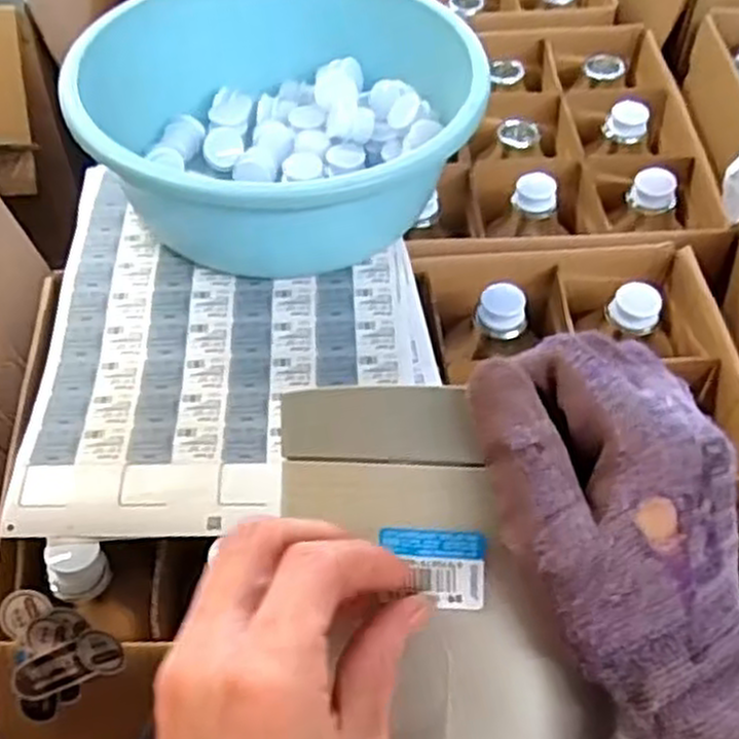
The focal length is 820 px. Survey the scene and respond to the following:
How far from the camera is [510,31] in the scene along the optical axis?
3.493 ft

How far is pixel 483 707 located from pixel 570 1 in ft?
3.271

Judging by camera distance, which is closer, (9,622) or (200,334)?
(9,622)

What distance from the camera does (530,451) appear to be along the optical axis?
0.819 feet

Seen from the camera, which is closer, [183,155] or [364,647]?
[364,647]

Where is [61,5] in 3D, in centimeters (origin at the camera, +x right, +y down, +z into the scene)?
(-39.4, -46.4, 105.0)

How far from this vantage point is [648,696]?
9.61 inches

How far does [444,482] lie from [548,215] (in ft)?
2.030

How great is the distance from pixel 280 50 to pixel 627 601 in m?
0.767

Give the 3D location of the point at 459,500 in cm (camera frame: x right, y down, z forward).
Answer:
(3.0, 4.3, 27.4)

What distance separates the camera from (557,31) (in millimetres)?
1040

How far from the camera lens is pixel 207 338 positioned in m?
0.715

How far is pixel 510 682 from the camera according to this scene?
0.274m

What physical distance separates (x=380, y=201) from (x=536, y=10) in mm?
489

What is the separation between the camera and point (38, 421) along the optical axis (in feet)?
2.135

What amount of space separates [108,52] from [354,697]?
2.350ft

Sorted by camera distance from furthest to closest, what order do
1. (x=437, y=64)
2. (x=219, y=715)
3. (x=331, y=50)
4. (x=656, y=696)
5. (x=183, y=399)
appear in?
(x=331, y=50) → (x=437, y=64) → (x=183, y=399) → (x=656, y=696) → (x=219, y=715)

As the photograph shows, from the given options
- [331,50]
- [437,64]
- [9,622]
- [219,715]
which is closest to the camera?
[219,715]

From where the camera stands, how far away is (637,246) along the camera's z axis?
78.5 centimetres

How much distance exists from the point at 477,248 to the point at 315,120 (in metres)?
0.207

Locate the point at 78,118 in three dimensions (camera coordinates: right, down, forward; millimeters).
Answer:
(-238, -205, 671)

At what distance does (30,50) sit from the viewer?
1.003m

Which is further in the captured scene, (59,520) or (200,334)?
(200,334)
